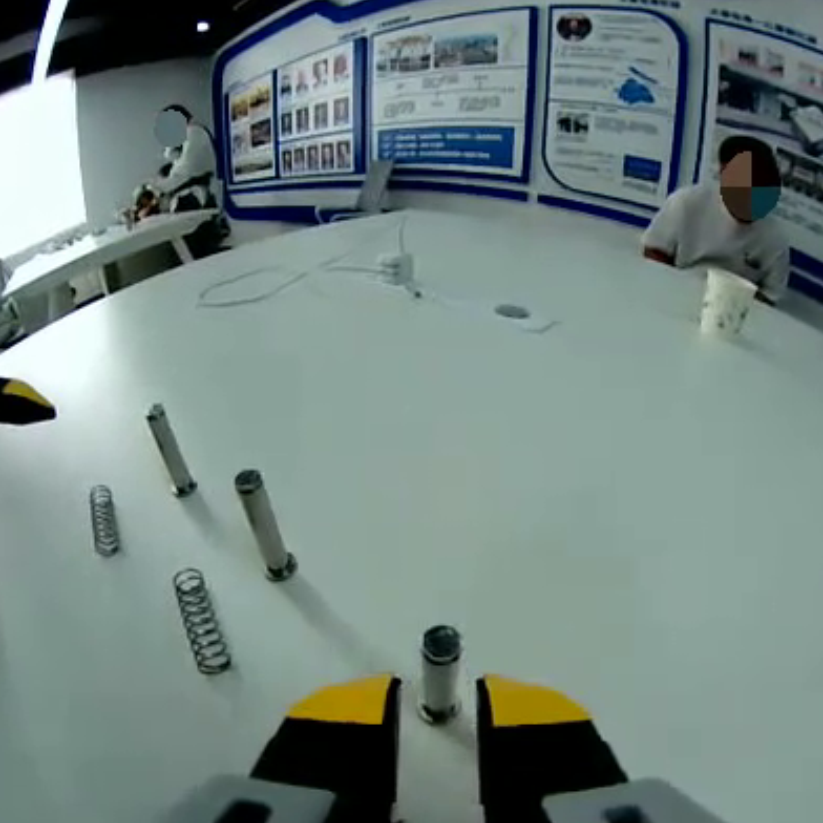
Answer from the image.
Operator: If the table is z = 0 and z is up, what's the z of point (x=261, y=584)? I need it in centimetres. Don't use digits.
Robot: zero centimetres
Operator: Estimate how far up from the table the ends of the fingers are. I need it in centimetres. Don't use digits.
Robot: four centimetres
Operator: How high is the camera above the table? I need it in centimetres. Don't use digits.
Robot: seventeen centimetres
